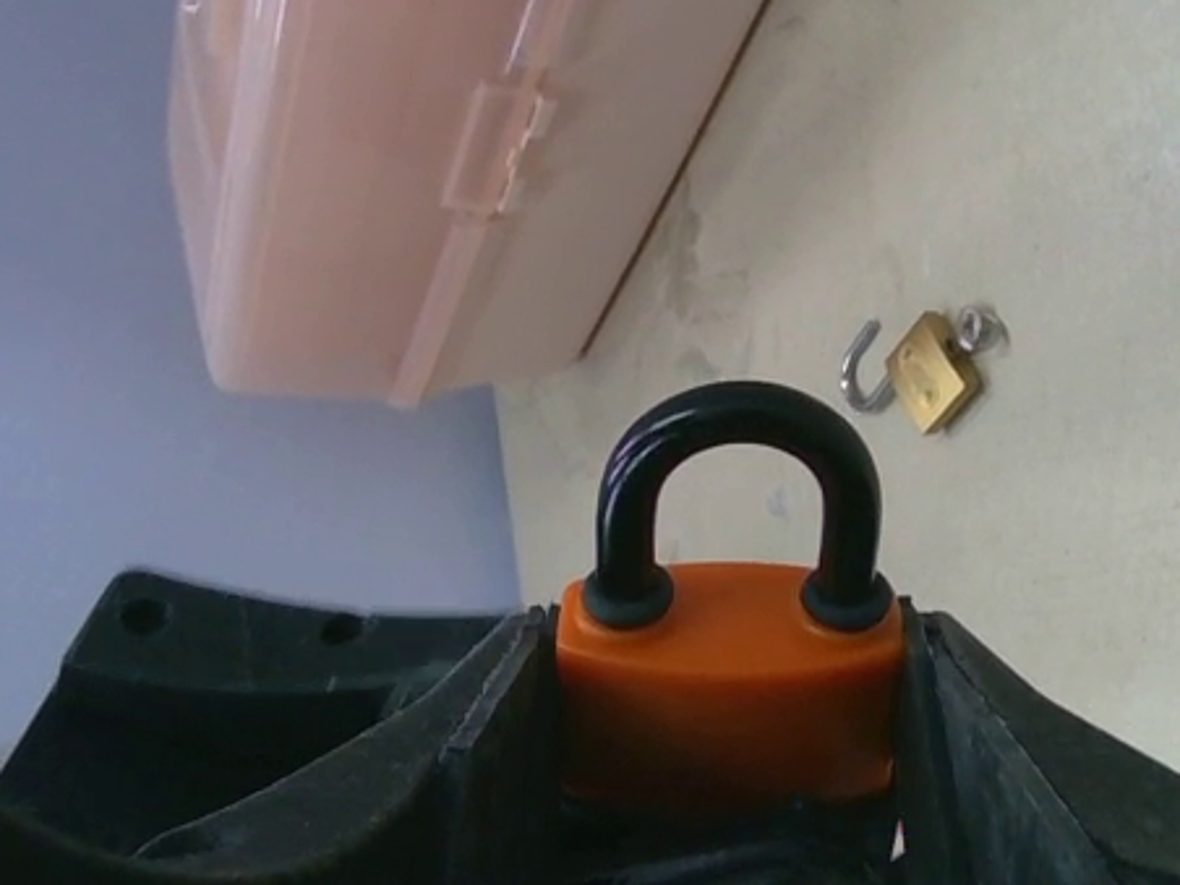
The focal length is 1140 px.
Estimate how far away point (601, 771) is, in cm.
12.8
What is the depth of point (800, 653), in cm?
12.6
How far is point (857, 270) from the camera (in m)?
0.480
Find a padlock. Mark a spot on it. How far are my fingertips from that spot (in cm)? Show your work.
Where the fingertips would meet: at (736, 611), depth ≈ 14.8 cm
Padlock: at (727, 661), depth ≈ 12.5 cm
Forward = object depth − fingertip depth = 12.5 − 14.8 = -2.3 cm
Right of the fingertips ≈ -0.1 cm
Down from the fingertips ≈ 0.2 cm
Distance = √(forward² + right² + down²) = √((-2.3)² + (-0.1)² + 0.2²) = 2.3 cm
